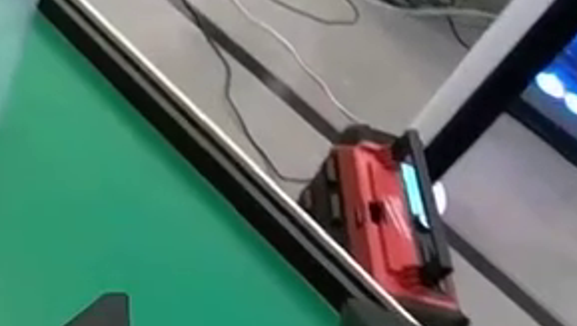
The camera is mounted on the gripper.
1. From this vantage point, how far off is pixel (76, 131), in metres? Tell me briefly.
Around 0.41 metres.
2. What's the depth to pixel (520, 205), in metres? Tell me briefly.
About 2.15 metres.
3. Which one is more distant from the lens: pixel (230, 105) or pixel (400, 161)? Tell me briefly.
pixel (230, 105)
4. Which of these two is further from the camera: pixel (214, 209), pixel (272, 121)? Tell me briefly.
That would be pixel (272, 121).
